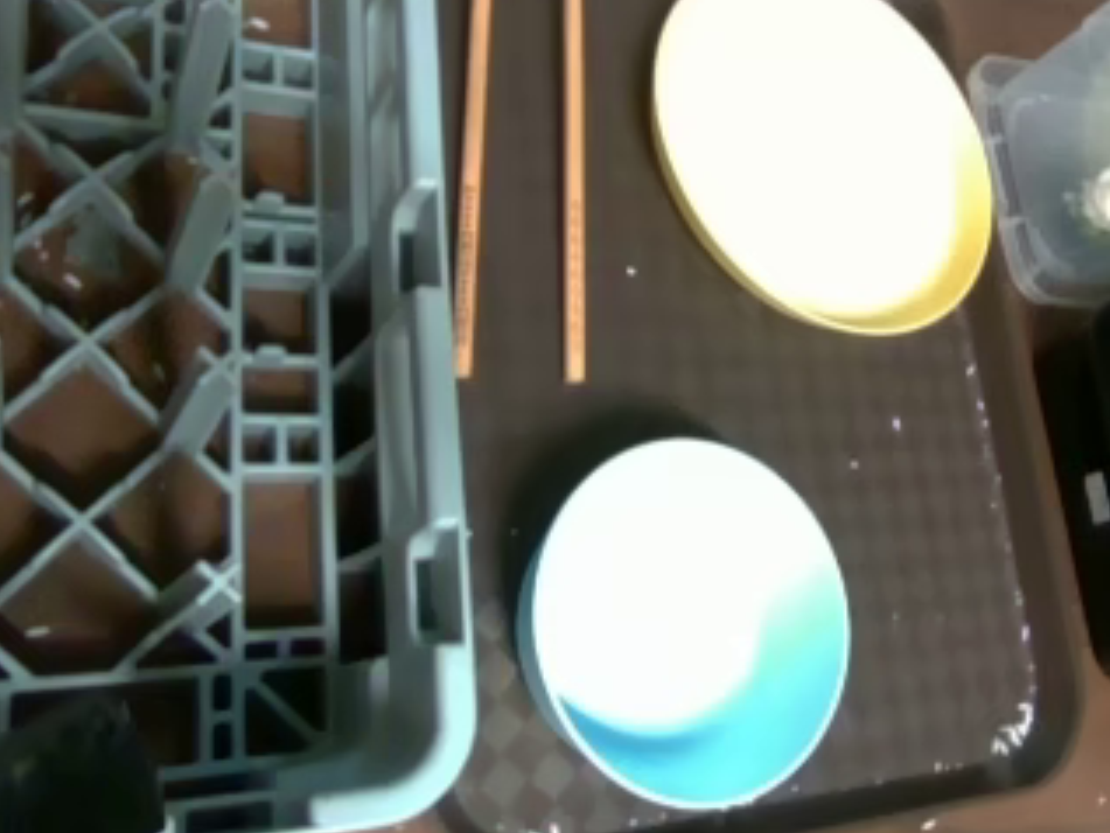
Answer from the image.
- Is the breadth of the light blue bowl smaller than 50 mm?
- no
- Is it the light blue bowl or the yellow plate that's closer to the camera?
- the light blue bowl
